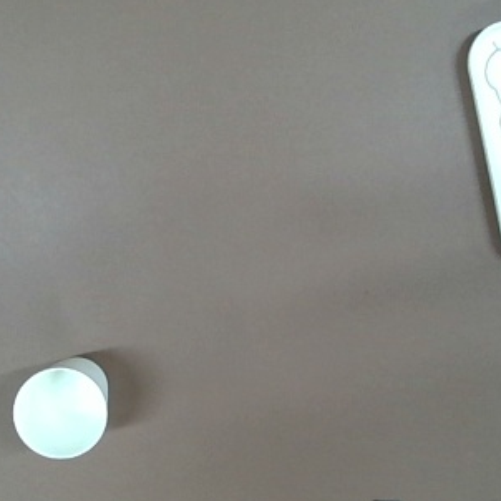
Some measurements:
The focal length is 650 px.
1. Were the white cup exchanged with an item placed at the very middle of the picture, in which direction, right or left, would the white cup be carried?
right
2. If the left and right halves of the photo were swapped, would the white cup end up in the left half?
no
